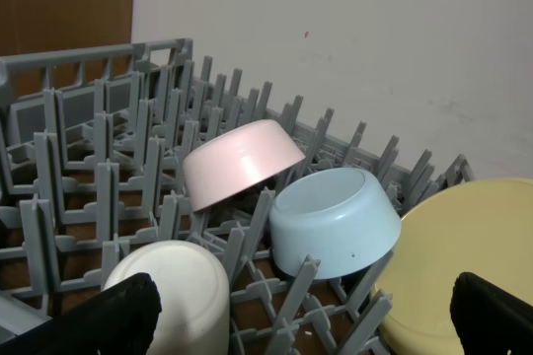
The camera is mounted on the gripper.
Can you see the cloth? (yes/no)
no
